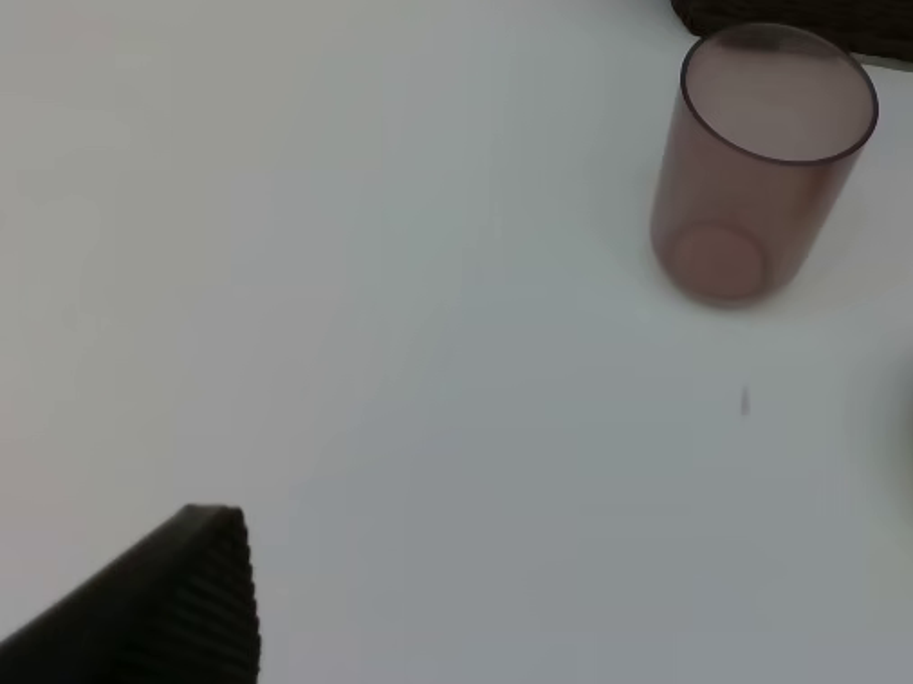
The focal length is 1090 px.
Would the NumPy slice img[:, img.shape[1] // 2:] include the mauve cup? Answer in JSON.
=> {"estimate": "yes"}
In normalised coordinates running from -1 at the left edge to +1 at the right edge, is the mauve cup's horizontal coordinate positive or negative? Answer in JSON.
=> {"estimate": "positive"}
